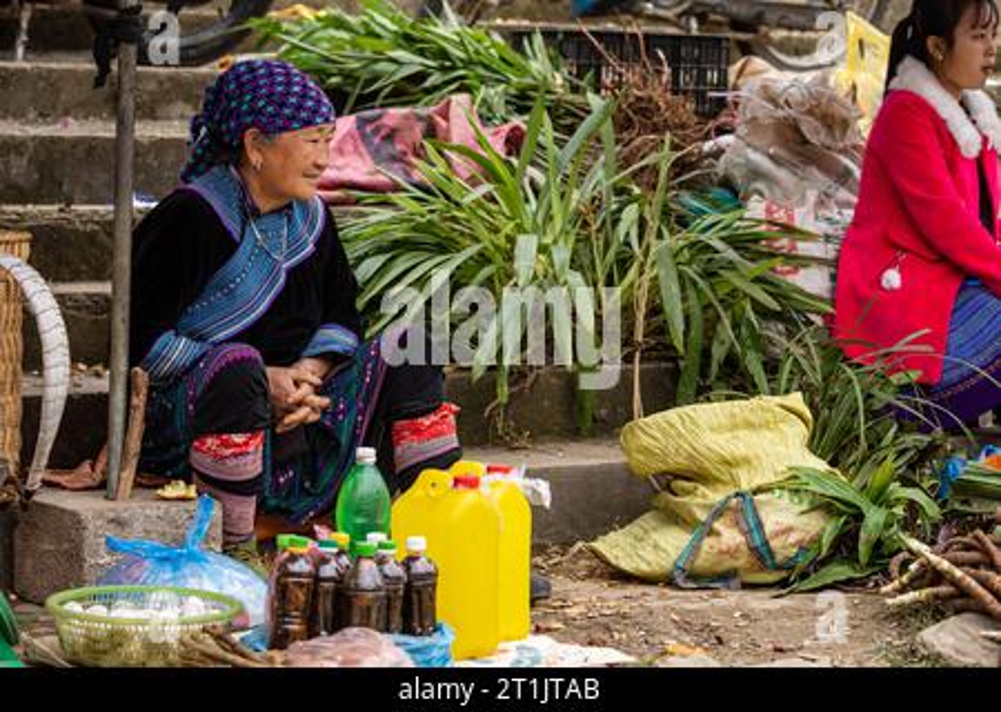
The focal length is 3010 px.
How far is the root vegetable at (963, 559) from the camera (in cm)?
763.5
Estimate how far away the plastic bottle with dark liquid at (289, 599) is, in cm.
673.1
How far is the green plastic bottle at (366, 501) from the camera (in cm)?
729.0
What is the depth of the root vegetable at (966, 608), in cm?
747.1
